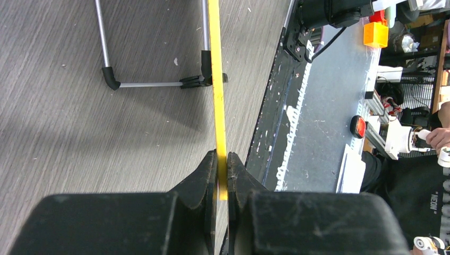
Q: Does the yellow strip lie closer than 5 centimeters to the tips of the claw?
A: Yes
